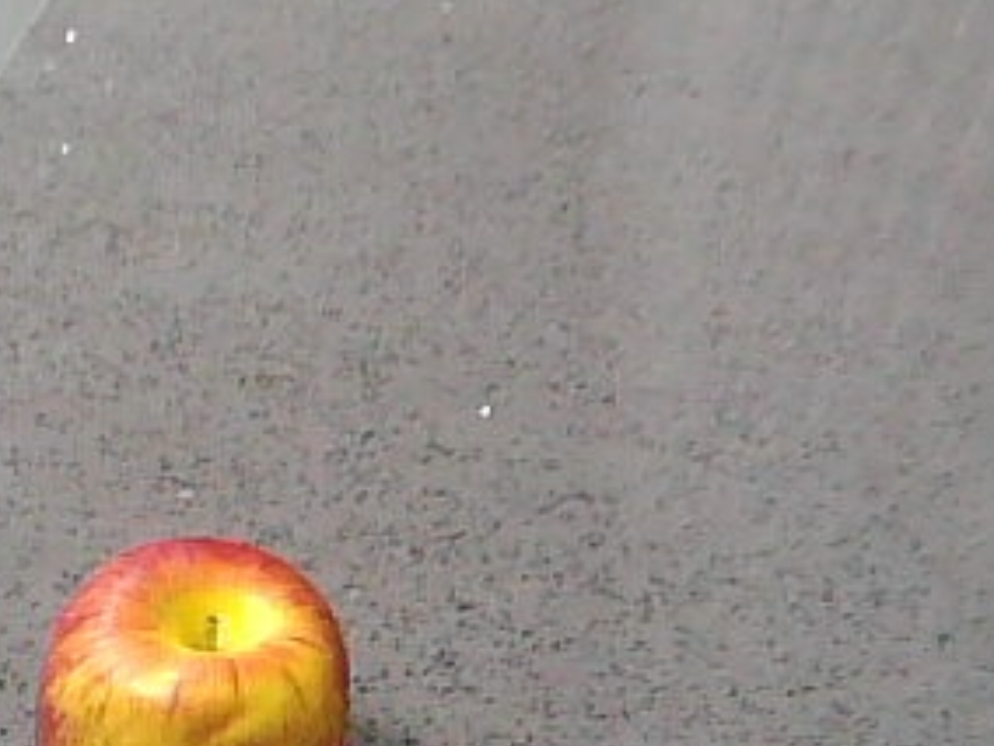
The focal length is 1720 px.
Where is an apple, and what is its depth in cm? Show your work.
Position in the image: (194, 674)
Edge pixels: (40, 714), (348, 714)
Size in the image = 348 - 40 = 308 px
True size ≈ 6.9 cm
Depth = focal length * true size / size in the image = 1720 * 6.9 / 308 = 38.5 cm
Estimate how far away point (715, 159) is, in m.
0.755
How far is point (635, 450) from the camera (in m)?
0.574
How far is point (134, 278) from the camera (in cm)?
61.4
